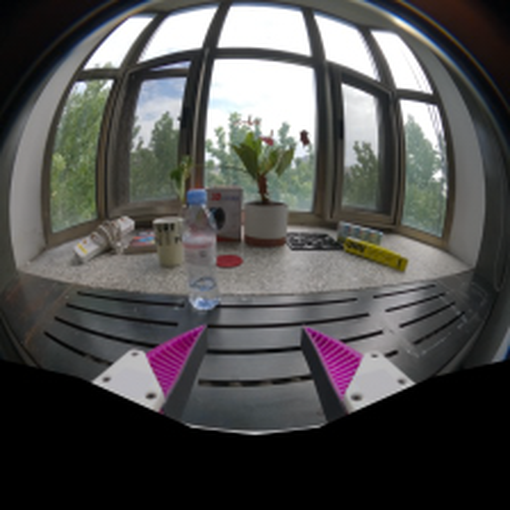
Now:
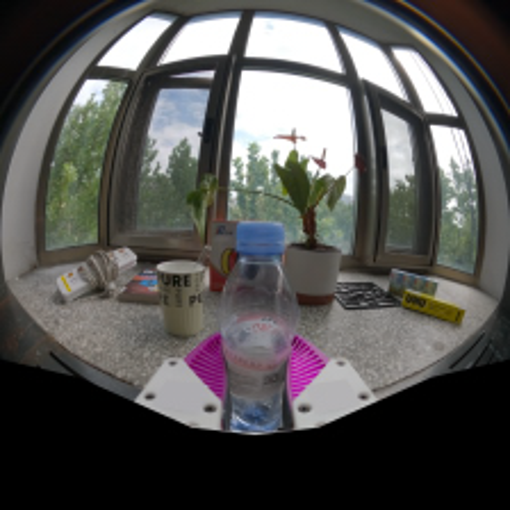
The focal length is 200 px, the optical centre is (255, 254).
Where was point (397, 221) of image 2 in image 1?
[356, 184]
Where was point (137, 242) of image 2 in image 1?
[132, 213]
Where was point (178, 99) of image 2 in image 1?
[159, 88]
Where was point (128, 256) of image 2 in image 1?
[127, 222]
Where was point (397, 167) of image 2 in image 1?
[360, 137]
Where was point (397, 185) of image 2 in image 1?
[359, 153]
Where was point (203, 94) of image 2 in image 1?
[181, 82]
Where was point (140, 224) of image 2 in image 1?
[132, 197]
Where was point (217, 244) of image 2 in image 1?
hidden
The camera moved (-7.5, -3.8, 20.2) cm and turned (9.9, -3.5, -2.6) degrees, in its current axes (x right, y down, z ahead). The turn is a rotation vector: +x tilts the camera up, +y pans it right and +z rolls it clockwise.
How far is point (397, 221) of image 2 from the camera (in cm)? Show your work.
Same point in image 1: (356, 184)
Lens distortion: too large to triangulate
Depth ≈ 87.2 cm
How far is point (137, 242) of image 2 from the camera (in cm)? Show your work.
Same point in image 1: (132, 213)
Lens distortion: too large to triangulate
Depth ≈ 80.1 cm
